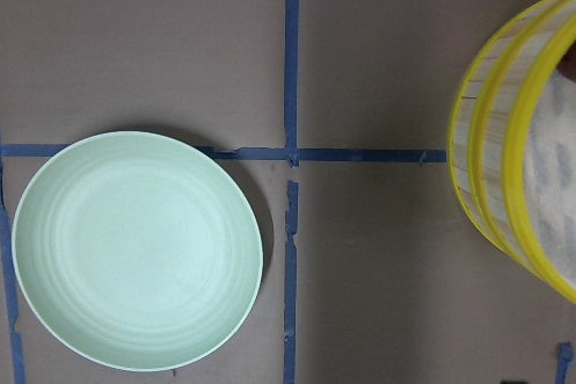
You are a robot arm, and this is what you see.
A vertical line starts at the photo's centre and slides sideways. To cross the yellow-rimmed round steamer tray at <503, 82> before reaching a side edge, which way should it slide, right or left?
Right.

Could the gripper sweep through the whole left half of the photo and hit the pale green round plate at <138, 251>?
Yes.

